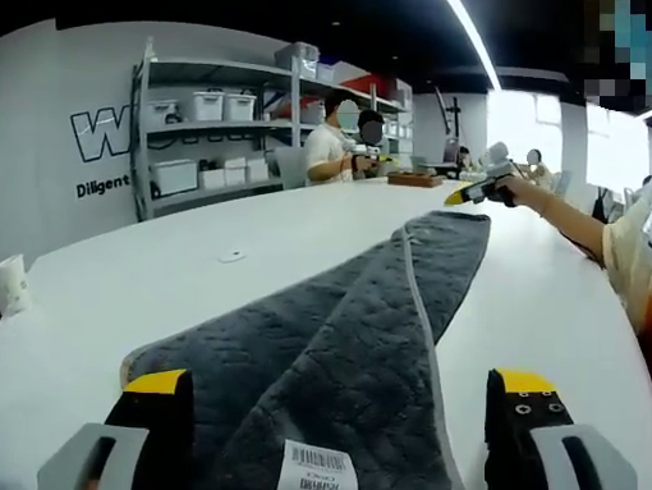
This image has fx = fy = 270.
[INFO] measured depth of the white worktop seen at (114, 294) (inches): 12
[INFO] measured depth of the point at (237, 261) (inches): 16
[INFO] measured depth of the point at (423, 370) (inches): 7
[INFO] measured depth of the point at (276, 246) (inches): 19
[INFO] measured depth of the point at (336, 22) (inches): 96
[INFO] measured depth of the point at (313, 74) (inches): 104
